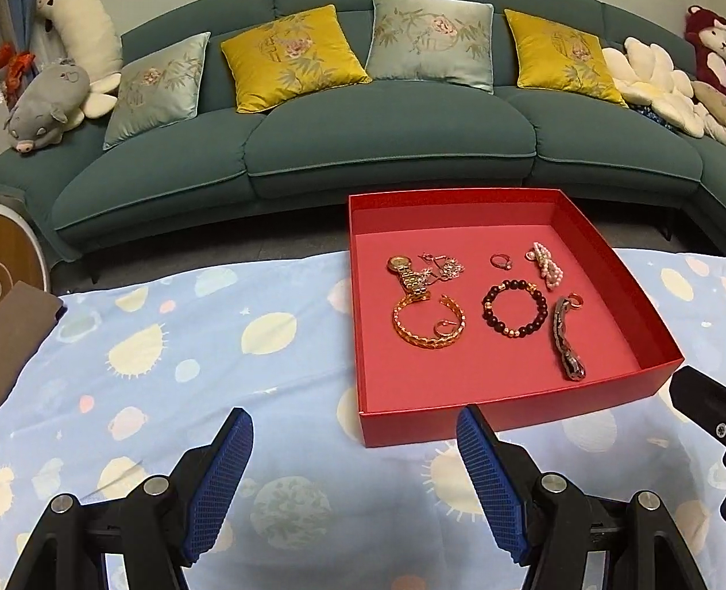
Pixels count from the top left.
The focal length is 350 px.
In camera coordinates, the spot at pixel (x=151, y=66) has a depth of 918 mm.
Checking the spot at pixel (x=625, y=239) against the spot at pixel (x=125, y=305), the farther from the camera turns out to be the spot at pixel (x=625, y=239).
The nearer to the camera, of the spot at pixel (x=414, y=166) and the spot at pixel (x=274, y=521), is the spot at pixel (x=274, y=521).
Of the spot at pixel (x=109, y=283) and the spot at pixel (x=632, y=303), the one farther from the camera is the spot at pixel (x=109, y=283).
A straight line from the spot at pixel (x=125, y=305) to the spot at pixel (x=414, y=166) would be 651 mm long.
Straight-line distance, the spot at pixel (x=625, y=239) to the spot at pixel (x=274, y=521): 1286 mm.
